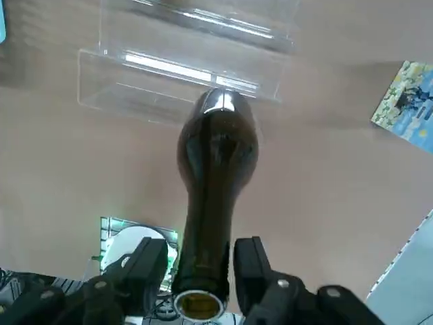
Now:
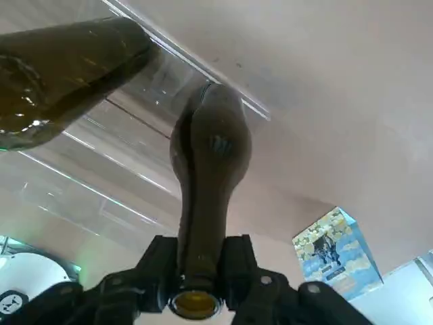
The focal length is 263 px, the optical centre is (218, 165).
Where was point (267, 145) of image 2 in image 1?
[310, 20]
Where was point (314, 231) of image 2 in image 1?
[391, 96]
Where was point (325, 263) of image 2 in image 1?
[417, 108]
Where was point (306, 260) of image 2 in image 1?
[394, 123]
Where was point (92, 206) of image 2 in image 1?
[172, 156]
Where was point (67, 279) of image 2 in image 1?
[170, 247]
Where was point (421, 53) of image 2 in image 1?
out of view
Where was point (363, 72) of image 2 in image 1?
out of view
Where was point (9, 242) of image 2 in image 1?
[112, 224]
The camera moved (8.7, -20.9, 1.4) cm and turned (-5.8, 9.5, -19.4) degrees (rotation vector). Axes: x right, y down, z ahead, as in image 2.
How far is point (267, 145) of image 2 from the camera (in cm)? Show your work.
Same point in image 1: (310, 20)
Lens distortion: small
Corrected for the turn = (310, 20) rotated by (5.8, -9.5, 19.4) degrees = (314, 26)
Parallax in y = 26 - 145 = -119 px
Pixels from centre = 26 - 165 = -139 px
Depth = (focal length * move down - pixels from centre * move ahead) / parallax = (263 * (-20.9) - (-139) * 1.4) / (-119) = (-5496.7 - (-194.6)) / (-119) = -5302.1 / (-119) = 44.6 cm
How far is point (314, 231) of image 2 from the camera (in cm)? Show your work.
Same point in image 1: (391, 96)
Lens distortion: small
Corrected for the turn = (391, 96) rotated by (5.8, -9.5, 19.4) degrees = (353, 126)
Parallax in y = 126 - 231 = -105 px
Pixels from centre = 126 - 165 = -39 px
Depth = (focal length * move down - pixels from centre * move ahead) / parallax = (263 * (-20.9) - (-39) * 1.4) / (-105) = (-5496.7 - (-54.6)) / (-105) = -5442.1 / (-105) = 51.8 cm
